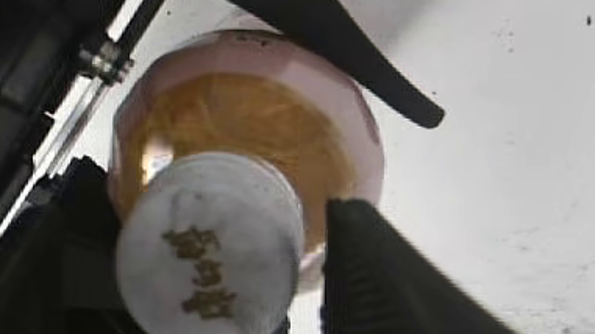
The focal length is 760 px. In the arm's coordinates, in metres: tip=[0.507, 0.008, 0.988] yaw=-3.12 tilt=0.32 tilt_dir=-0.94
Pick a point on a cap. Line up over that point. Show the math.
Cap: at (206, 252)
Spot straight below the gripper: (194, 260)
Offset right in the picture ≈ 0.002 m
Offset up in the picture ≈ 0.002 m
Picture right, in the arm's axes = (cos(yaw), sin(yaw)) = (cos(-3.12), sin(-3.12)) = (-1.000, -0.022)
Picture up, in the arm's axes = (-sin(yaw), cos(yaw)) = (0.022, -1.000)
Move = offset right × picture right + offset up × picture up = 0.002 × (-1.000, -0.022) + 0.002 × (0.022, -1.000) = (-0.002, -0.002) m
New position = tip + move = (0.507, 0.008) + (-0.002, -0.002) = (0.505, 0.006) m
Distance to move = √((-0.002)² + (-0.002)²) = 0.003 m
Already lined up (within 0.02 m)? 0.003 < 0.02, so yes
